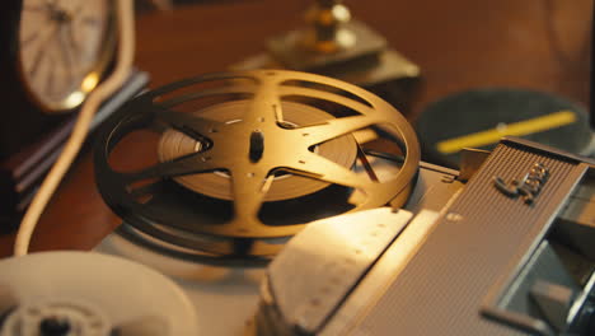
Q: In this photo, does the spot at (134, 120) lie less than 0.31 m from the point the shot was taken from?
A: nope
Q: In this photo, does the spot at (132, 143) lie less than 0.33 m from the point the shot was taken from?
A: nope
Q: In this photo, does the spot at (482, 280) lie less than 1 m from the point the shot was taken from?
A: yep
Q: In this photo, does the small reel on desk at (251, 162) lie less than 0.3 m from the point the shot was taken from?
A: nope
Q: In this photo, does the spot at (389, 288) lie less than 0.2 m from the point the shot was taken from?
A: nope
Q: Please give distance of the spot at (389, 288) from the small reel on desk at (251, 162).
A: Just about 0.103 m.
